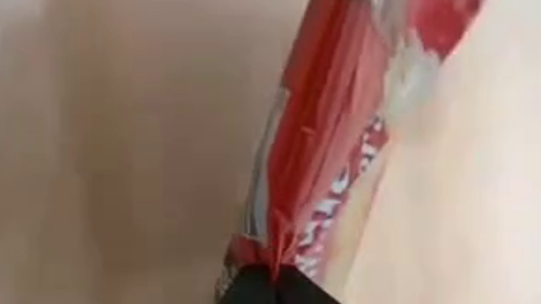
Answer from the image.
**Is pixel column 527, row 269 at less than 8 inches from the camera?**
No.

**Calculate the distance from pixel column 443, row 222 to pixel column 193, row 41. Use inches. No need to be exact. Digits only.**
5

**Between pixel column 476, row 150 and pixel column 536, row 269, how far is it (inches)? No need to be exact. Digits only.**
3

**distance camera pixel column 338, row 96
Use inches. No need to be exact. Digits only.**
4

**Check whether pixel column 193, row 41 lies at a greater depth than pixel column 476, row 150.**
No.

